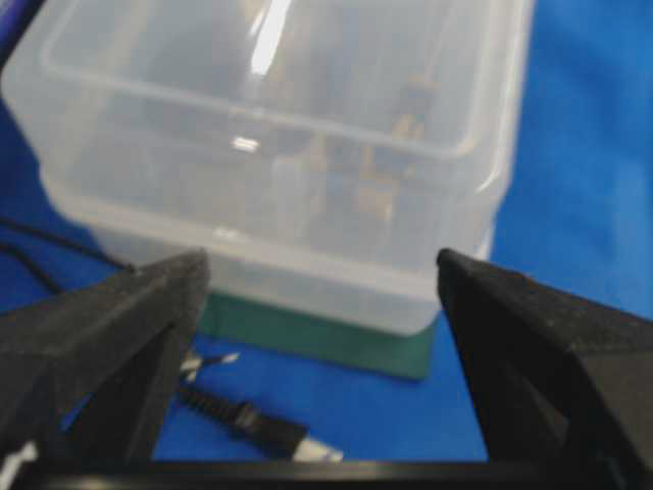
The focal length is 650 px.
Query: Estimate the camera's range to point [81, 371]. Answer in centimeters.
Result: 9.8
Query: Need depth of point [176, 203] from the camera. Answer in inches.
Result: 10.3
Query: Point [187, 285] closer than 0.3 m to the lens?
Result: Yes
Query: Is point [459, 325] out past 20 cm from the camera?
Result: No
